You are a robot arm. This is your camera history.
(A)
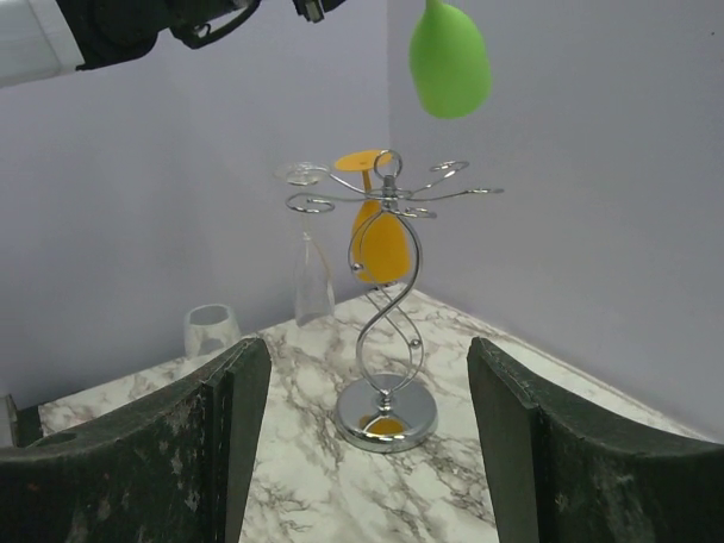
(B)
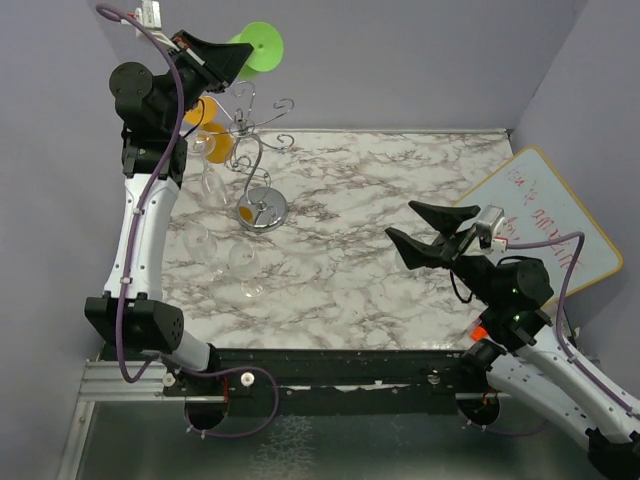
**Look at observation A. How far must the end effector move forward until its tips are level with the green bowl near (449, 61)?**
14.7 inches

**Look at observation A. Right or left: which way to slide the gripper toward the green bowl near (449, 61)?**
Right

